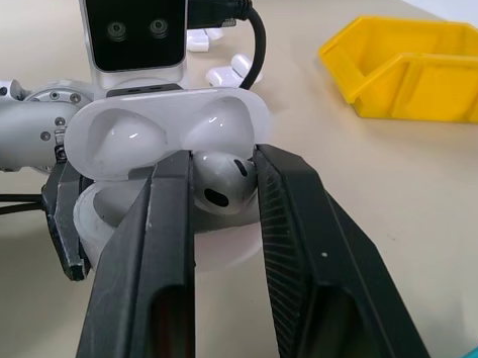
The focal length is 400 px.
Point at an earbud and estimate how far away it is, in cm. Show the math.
Position in the image: (223, 177)
Opposite edges: (224, 153), (224, 214)
Apparent size = 214 - 153 = 61 px
True size ≈ 1.6 cm
Distance from the camera = focal length * true size / apparent size = 400 * 1.6 / 61 = 10.5 cm
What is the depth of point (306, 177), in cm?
7.7
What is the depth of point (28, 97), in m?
0.251
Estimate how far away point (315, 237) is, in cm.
6.5
